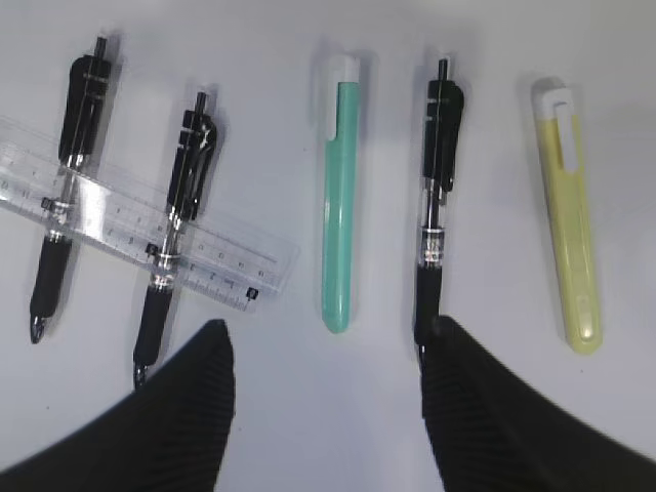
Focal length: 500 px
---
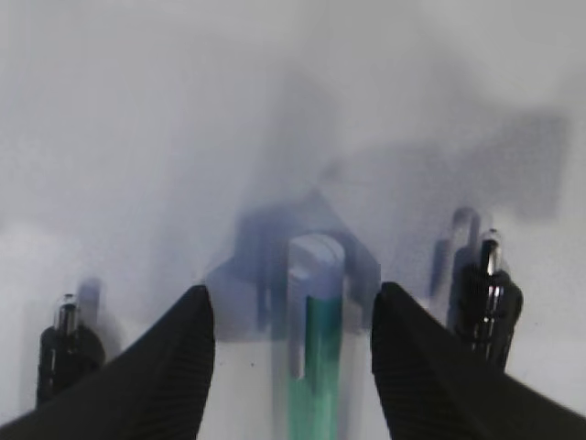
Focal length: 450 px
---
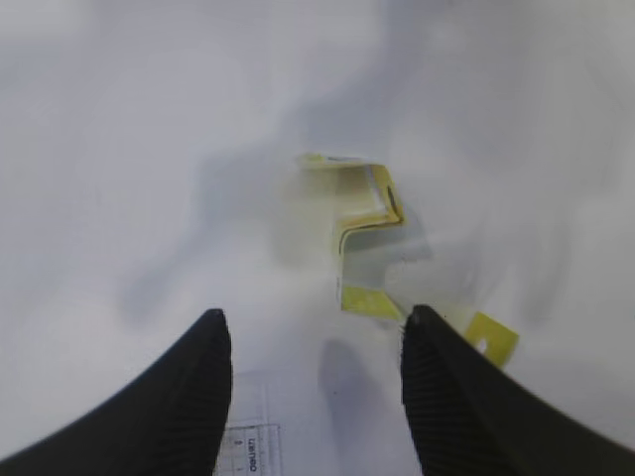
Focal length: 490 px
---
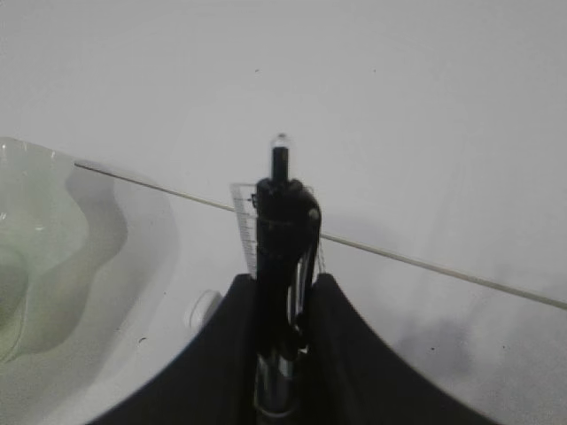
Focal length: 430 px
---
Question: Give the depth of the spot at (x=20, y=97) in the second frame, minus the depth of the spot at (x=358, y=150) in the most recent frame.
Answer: -247 mm

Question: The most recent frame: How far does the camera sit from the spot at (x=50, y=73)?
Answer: 501 mm

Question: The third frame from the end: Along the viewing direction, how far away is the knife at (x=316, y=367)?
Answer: 115 mm

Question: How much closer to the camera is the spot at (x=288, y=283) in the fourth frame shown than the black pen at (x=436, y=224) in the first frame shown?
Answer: 123 mm

